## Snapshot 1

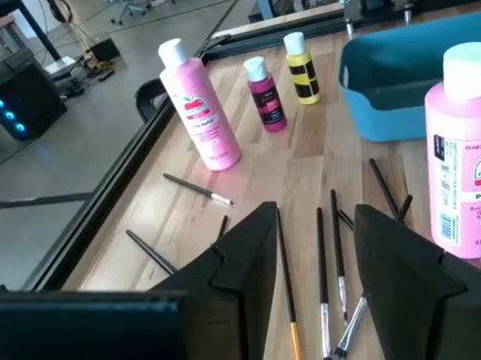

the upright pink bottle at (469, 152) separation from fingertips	15 centimeters
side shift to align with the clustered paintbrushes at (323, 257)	2 centimeters to the right
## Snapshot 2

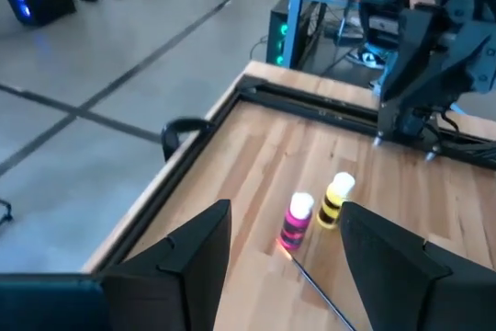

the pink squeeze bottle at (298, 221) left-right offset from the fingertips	4 centimeters to the right
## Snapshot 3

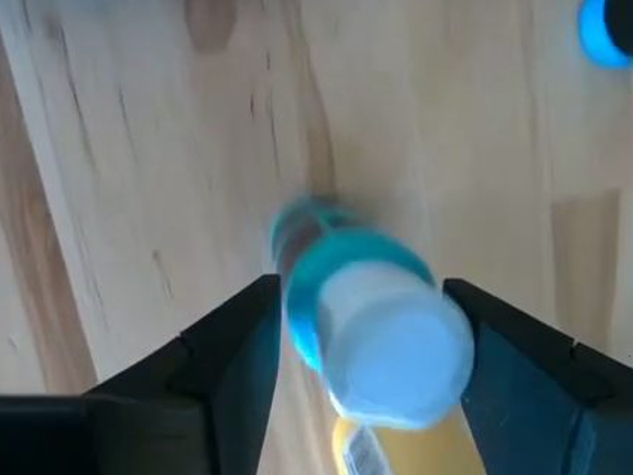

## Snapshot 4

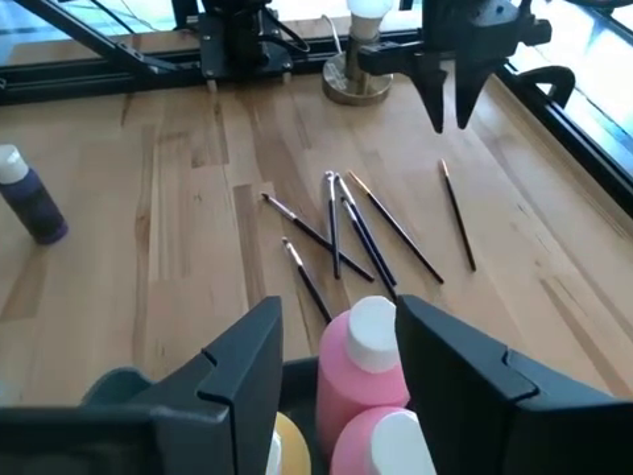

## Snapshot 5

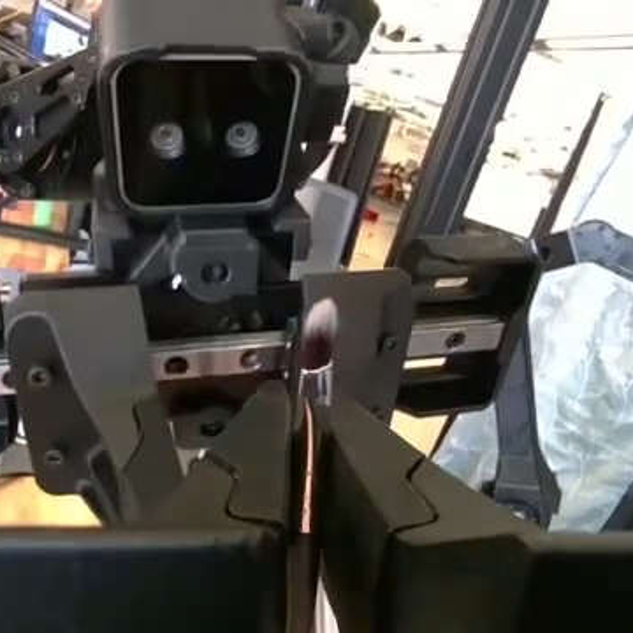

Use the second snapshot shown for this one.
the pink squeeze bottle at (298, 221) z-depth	38 centimeters
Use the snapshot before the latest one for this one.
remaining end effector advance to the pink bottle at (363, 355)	5 centimeters
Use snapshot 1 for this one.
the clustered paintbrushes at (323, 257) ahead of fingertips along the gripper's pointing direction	17 centimeters
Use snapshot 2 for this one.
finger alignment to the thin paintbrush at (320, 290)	7 centimeters to the right, 23 centimeters down
